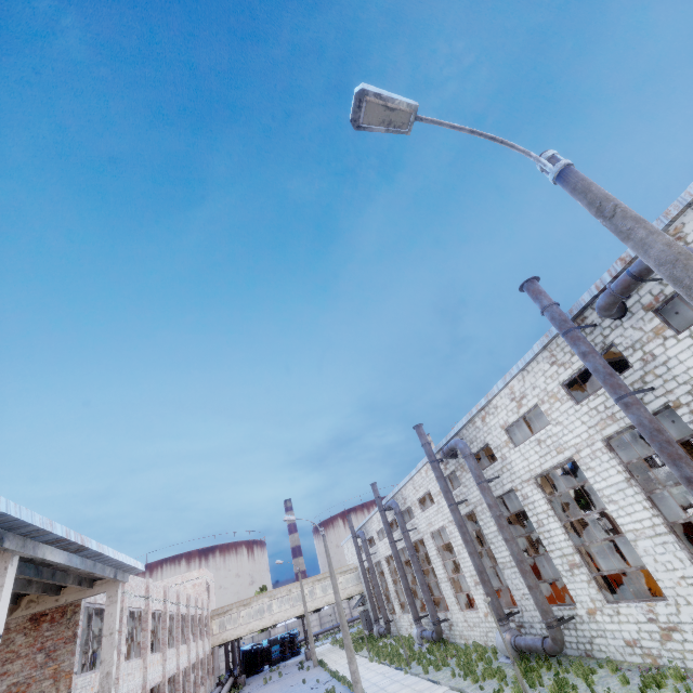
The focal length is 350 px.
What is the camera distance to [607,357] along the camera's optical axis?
1722 centimetres

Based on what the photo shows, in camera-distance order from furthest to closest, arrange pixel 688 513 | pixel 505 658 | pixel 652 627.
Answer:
1. pixel 688 513
2. pixel 505 658
3. pixel 652 627

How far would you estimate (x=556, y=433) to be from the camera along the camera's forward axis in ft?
49.6

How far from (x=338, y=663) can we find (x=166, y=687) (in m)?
18.8

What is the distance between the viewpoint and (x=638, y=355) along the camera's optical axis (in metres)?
11.7

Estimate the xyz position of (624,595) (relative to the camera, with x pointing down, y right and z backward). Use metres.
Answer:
(14.07, 15.73, -19.62)

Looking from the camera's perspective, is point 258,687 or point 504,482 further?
point 258,687

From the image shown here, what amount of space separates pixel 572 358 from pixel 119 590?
19.4 m

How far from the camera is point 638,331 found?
457 inches

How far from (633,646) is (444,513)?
1229cm

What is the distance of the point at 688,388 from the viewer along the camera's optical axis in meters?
10.5

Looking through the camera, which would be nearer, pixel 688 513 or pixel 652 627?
pixel 652 627

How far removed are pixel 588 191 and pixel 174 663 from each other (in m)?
34.6

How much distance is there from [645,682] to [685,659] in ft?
5.50

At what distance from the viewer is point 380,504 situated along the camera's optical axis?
3384 cm

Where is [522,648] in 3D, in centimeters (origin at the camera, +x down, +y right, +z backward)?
(1469, 857, -1688)

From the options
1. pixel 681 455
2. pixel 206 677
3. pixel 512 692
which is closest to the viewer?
pixel 681 455

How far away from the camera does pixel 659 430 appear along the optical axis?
34.1 ft

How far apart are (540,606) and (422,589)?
13542 mm

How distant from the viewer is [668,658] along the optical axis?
1191 centimetres

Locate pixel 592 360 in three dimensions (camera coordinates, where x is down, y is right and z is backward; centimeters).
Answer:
(47, 850, -1196)

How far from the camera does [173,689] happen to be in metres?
24.0

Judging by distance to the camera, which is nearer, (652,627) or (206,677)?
(652,627)
